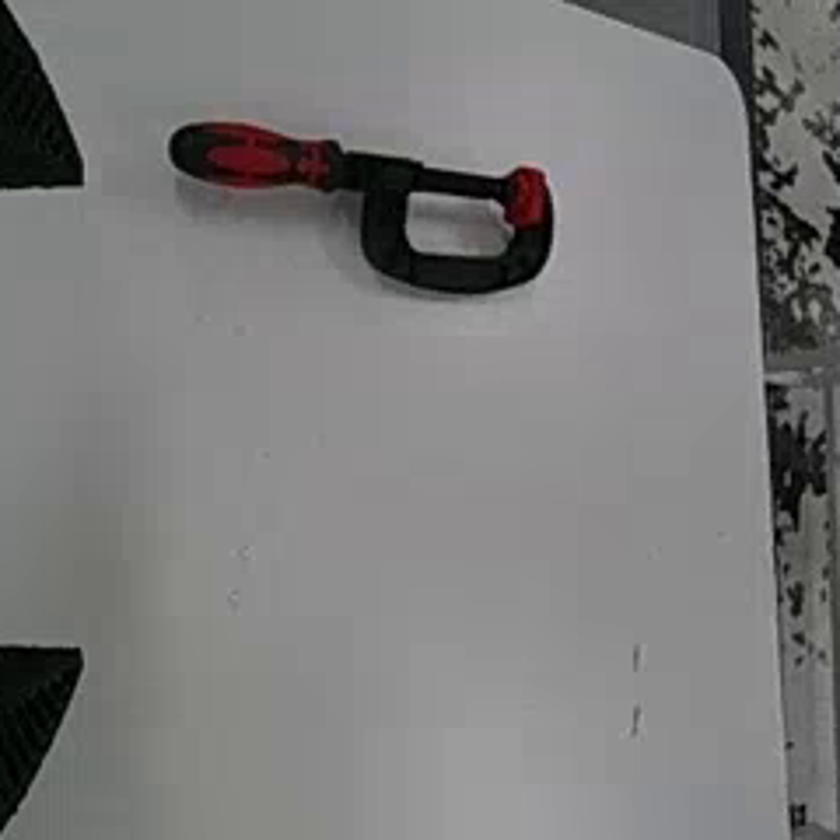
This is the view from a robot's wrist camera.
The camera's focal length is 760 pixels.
[request] Tell me the width of the red handle at (225, 152) in the real world.
A: 0.023m
B: 0.011m
[reply] A: 0.023m
[request] Give the true size of the red handle at (225, 152) along its longest axis.
A: 0.075m
B: 0.040m
[reply] A: 0.075m
[request] depth of the red handle at (225, 152)
A: 0.153m
B: 0.309m
[reply] B: 0.309m
